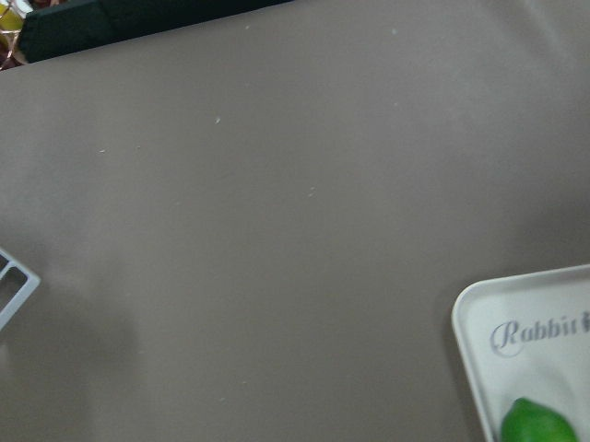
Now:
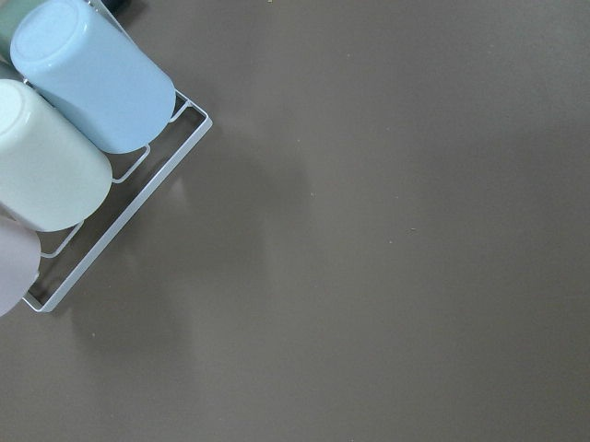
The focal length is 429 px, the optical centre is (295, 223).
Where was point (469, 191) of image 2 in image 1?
[298, 334]
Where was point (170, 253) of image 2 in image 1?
out of view
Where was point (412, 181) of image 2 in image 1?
[242, 329]
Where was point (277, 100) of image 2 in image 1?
[107, 252]
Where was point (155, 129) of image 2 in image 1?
out of view
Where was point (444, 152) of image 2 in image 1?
[273, 295]
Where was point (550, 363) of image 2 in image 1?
out of view
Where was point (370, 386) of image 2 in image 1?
out of view
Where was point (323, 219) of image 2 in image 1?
[152, 379]
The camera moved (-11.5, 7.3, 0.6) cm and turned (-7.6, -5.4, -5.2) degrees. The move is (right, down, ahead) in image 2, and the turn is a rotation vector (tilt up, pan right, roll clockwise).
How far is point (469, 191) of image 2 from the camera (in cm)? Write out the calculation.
Same point in image 1: (298, 334)
Lens distortion: small
Without the rotation = (298, 334) rotated by (7.6, 5.4, 5.2) degrees = (331, 277)
Parallax in x = 331 - 469 = -138 px
Pixels from centre = 331 - 295 = 36 px
Depth = (focal length · move right - pixels from centre · move ahead) / parallax = (429 · (-11.5) - 36 · 0.6) / (-138) = (-4933.5 - 21.6) / (-138) = -4955.1 / (-138) = 35.9 cm
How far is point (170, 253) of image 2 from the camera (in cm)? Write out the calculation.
Same point in image 1: out of view, so can't triangulate
Depth ≈ 37.5 cm
